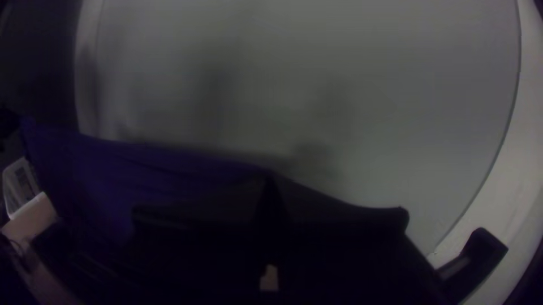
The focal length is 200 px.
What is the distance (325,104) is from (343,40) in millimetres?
165

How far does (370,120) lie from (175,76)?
0.584m

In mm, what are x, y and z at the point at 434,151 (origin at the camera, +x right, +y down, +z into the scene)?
(454, 62, 399)

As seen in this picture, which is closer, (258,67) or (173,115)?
(258,67)

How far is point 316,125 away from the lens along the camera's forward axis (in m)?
0.481

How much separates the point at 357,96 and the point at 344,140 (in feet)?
0.385

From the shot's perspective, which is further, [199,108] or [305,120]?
[199,108]

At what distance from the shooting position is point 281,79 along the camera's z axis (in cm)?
47.2

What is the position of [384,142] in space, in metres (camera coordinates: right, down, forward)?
(0.288, 0.032, 0.440)

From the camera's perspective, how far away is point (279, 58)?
1.506 ft

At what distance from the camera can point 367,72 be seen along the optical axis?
1.340 ft

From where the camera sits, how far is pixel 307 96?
46.7 cm

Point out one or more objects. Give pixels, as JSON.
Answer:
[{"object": "cloth", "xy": [112, 175]}]

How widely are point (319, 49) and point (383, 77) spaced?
16.9cm

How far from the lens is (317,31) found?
41.6cm

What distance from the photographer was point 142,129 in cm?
66.1

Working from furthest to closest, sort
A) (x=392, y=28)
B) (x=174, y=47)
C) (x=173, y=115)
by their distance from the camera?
(x=173, y=115) → (x=174, y=47) → (x=392, y=28)

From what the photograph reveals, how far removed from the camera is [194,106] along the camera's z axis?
56.2cm
